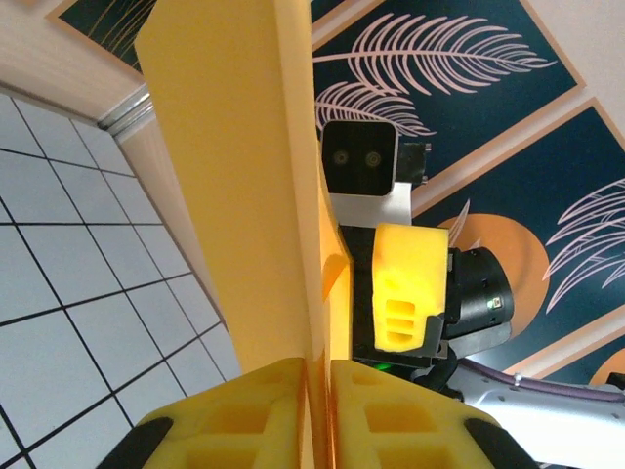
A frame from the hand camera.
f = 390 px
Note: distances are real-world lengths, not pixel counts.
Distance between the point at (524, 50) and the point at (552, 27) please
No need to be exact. about 5 centimetres
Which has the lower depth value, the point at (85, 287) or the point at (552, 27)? the point at (85, 287)
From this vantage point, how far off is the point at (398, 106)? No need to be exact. about 68 centimetres
